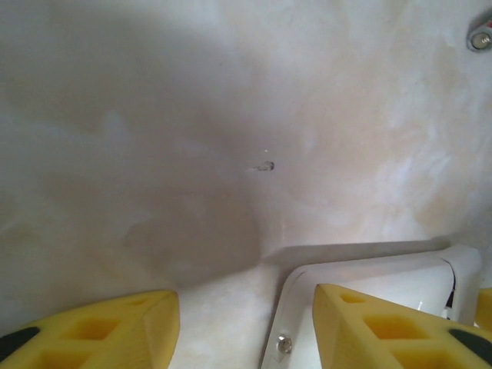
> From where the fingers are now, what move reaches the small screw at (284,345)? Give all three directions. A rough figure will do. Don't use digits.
right fourteen millimetres, down twenty millimetres and back two millimetres
